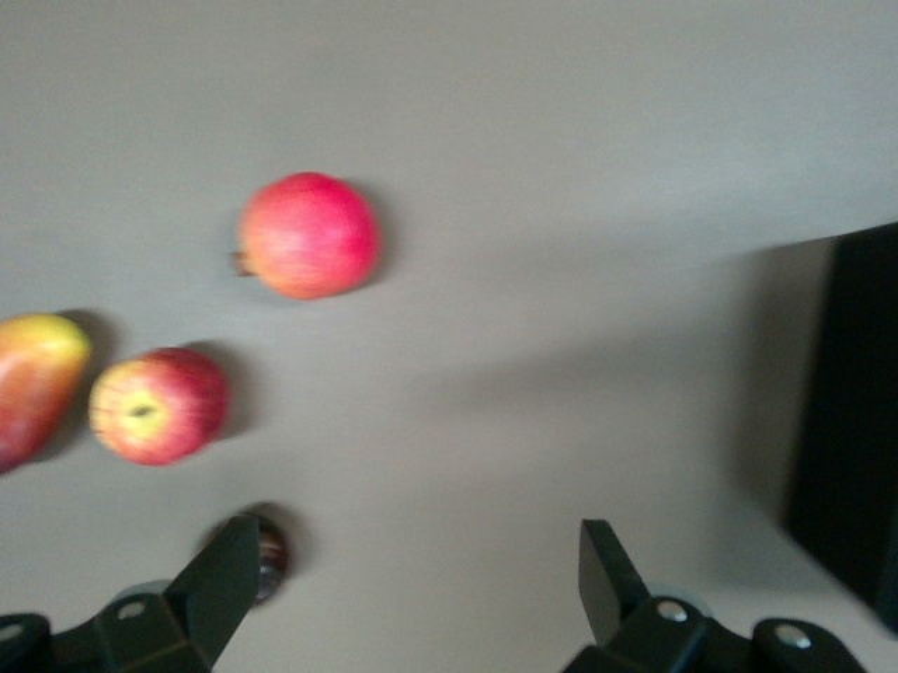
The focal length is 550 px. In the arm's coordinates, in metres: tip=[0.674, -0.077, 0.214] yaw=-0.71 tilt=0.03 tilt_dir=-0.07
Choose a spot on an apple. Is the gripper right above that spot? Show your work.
Apple: pixel (160, 403)
Going straight down, the gripper lands at: (432, 410)
Error right in the image ≈ -0.154 m
Error up in the image ≈ 0.020 m
Image right, in the arm's axes = (cos(yaw), sin(yaw)) = (cos(-0.71), sin(-0.71)) = (0.758, -0.652)
Image up, in the arm's axes = (-sin(yaw), cos(yaw)) = (0.652, 0.758)
Move = error right × image right + error up × image up = -0.154 × (0.758, -0.652) + 0.020 × (0.652, 0.758) = (-0.104, 0.116) m
Target = tip + move = (0.674, -0.077) + (-0.104, 0.116) = (0.570, 0.039) m
Distance to move = √((-0.104)² + 0.116²) = 0.156 m
Lined up (within 0.02 m)? 0.156 ≥ 0.02, so no
